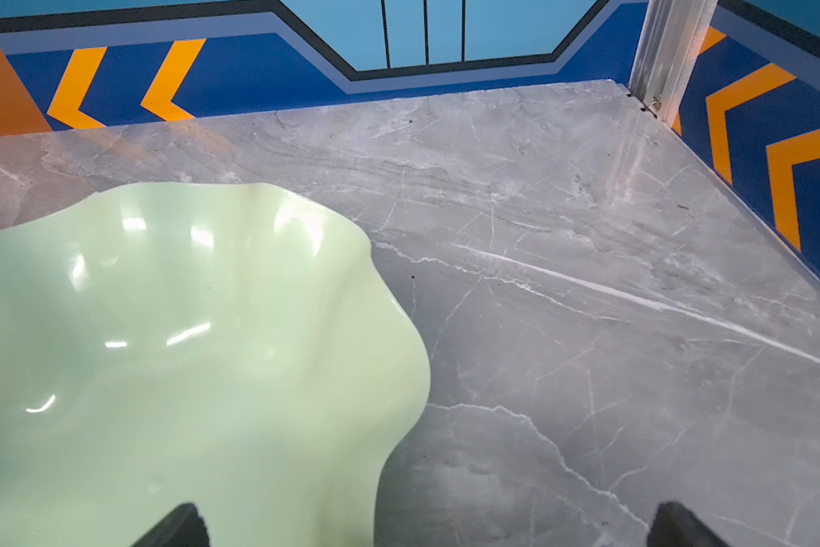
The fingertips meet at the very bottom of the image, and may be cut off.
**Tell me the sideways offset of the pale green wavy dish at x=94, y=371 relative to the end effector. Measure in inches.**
left by 6.3 inches

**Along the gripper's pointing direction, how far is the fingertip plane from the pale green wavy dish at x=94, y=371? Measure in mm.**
about 101 millimetres

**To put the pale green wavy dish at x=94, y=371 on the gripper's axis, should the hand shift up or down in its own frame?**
down

